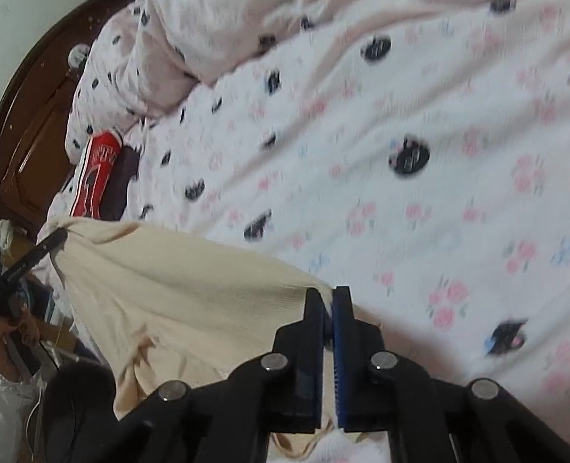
Prompt: am i right that point (398, 16) is further from camera than point (181, 49)
A: Yes
B: No
Response: B: No

Prompt: Does point (419, 156) or point (499, 359) sit farther from the camera?
A: point (419, 156)
B: point (499, 359)
Response: A: point (419, 156)

Prompt: Tell me the distance from the viewpoint to point (441, 54).
A: 0.150m
B: 0.231m
C: 0.357m
Response: B: 0.231m

Prompt: Would you say point (256, 98) lies more than 0.74m from where the camera is?
A: No
B: Yes
Response: A: No

Prompt: Please report the distance between the lens and point (250, 98).
A: 0.427m
B: 0.738m
C: 0.248m
D: 0.143m
Response: A: 0.427m

